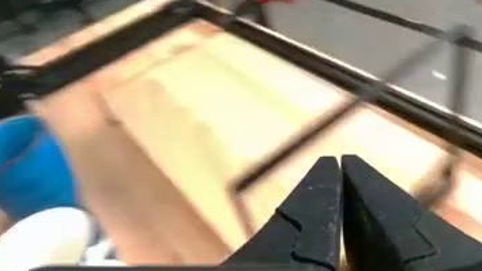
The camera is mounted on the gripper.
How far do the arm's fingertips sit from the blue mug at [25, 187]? About 41.9 centimetres.
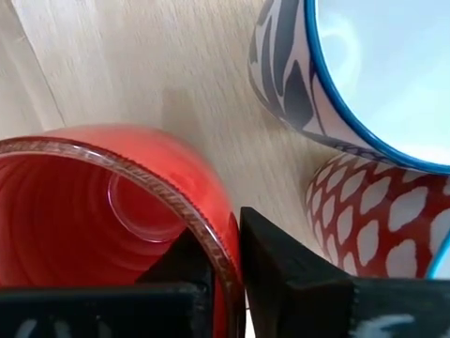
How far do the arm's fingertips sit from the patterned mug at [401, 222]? About 5.5 centimetres.
